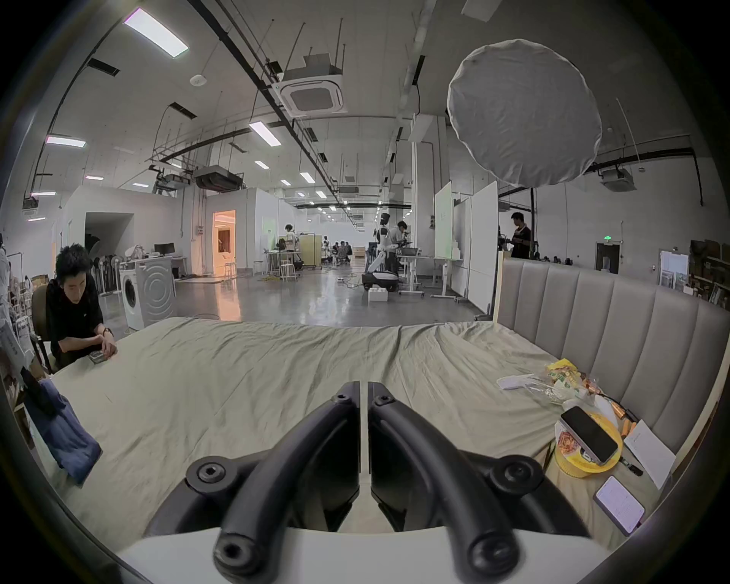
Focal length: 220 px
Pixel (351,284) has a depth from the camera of 4929 millimetres.
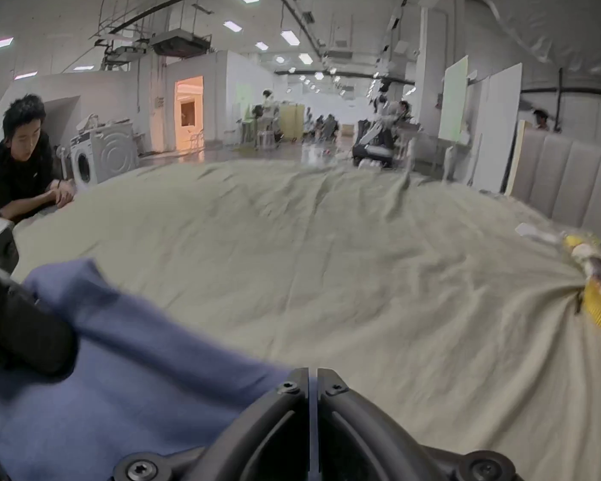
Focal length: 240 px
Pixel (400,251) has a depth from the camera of 339 millimetres.
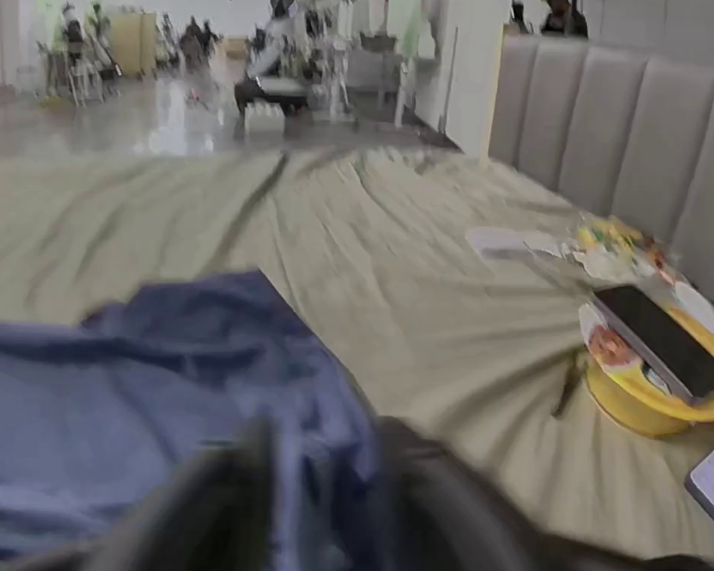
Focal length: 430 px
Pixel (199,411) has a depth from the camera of 306 millimetres.
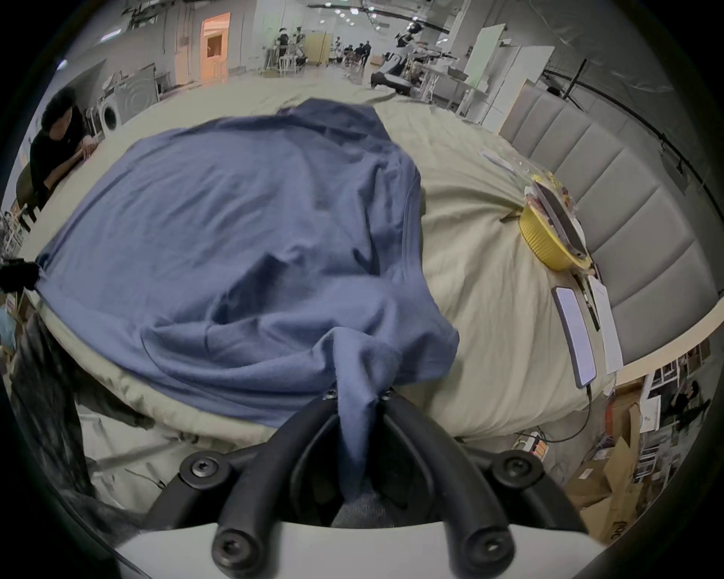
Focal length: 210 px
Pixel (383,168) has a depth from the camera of 268 millimetres.
